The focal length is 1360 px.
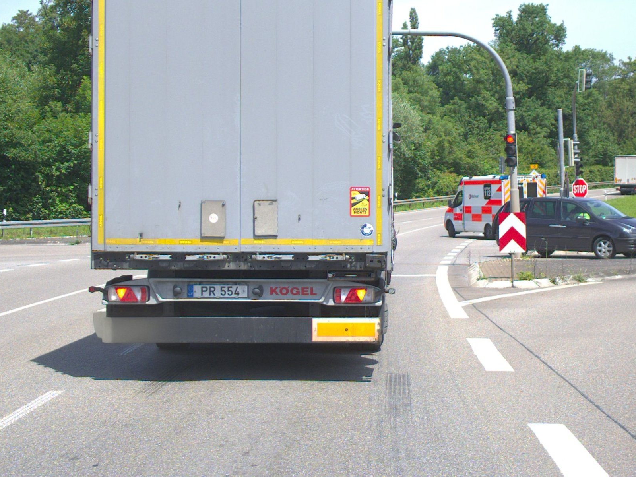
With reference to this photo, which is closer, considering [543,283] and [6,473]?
[6,473]

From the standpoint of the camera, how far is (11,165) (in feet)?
210

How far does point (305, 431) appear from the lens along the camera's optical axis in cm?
930

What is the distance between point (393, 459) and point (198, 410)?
9.36 ft

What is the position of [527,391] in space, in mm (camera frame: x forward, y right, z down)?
(11295, 1740, 1265)

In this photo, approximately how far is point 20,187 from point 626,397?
5579 centimetres

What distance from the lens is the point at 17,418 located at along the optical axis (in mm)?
9770

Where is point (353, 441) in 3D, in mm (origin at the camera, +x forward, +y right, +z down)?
(8945, 230, 1320)

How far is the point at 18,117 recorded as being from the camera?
211ft

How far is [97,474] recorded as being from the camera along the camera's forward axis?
7.82m

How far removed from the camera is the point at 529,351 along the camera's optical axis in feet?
46.8

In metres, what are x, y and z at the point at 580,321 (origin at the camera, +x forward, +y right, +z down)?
(18.08, 3.49, 1.10)

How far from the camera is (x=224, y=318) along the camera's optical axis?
41.0 ft

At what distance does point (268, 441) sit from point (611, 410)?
2.86 meters

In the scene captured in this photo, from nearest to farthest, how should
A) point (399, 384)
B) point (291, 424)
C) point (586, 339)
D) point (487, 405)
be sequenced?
point (291, 424) → point (487, 405) → point (399, 384) → point (586, 339)

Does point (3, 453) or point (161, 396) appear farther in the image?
point (161, 396)

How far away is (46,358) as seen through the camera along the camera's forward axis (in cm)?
1375

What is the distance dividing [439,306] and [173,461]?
41.6 feet

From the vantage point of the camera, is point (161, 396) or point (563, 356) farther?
point (563, 356)

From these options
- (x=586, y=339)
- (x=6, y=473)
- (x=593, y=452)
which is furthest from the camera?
(x=586, y=339)

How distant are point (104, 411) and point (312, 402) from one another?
5.63 feet

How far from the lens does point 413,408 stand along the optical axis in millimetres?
10480

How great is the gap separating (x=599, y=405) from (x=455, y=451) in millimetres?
2440
